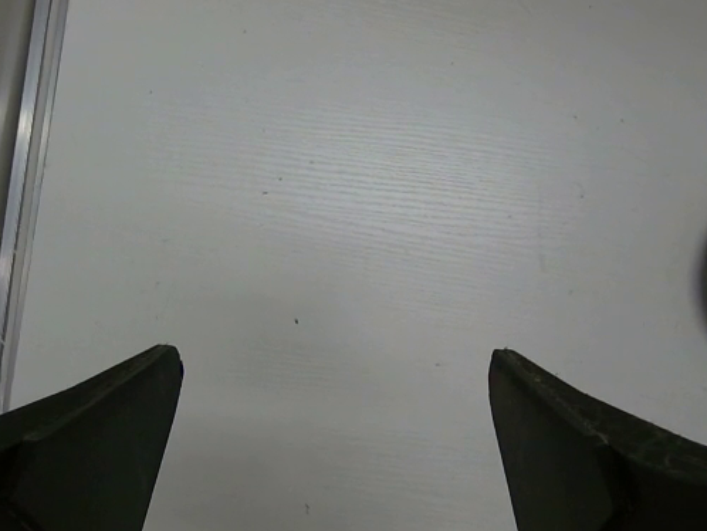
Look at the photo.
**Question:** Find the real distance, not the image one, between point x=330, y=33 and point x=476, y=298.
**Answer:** approximately 225 millimetres

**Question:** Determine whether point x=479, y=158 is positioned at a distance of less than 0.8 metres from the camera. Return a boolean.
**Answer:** true

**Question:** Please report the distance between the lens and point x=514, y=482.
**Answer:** approximately 123 millimetres

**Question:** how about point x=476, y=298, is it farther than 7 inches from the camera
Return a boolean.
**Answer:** true

